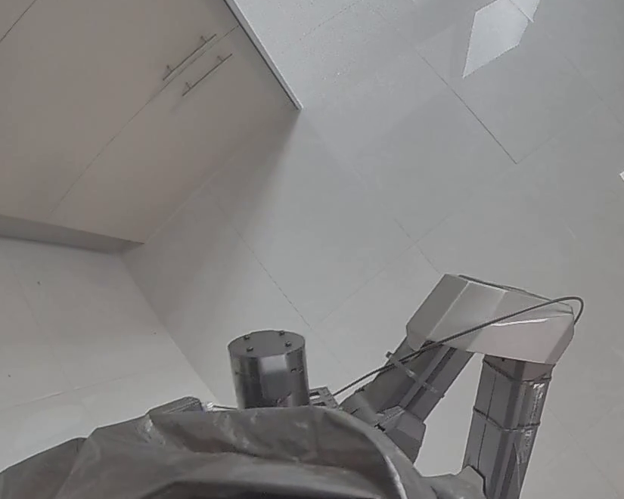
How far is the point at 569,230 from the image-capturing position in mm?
998

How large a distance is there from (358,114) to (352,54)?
0.726 ft

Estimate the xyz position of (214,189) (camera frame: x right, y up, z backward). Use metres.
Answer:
(-0.315, 0.192, -1.319)

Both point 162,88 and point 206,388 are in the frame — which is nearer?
point 162,88

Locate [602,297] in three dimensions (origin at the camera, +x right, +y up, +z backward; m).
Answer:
(0.852, -0.125, -0.944)

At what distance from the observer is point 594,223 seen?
0.978 meters

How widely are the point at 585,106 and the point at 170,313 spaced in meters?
1.497

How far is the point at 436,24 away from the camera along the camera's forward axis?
119.7 cm

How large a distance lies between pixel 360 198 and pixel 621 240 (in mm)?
822

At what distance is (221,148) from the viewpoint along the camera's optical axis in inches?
48.95

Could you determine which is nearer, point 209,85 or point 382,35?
point 209,85

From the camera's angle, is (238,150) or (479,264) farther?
(238,150)

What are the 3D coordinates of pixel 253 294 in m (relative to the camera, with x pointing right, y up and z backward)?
(-0.182, -0.133, -1.241)

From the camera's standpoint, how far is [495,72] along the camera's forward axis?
44.16 inches

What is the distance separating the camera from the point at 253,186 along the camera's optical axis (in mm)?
1282

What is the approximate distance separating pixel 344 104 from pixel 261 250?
0.515 metres

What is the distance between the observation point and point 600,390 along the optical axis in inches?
35.84

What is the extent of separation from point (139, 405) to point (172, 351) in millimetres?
295

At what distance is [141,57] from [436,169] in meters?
0.810

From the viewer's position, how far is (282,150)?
127.1cm

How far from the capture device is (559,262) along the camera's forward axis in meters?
0.996
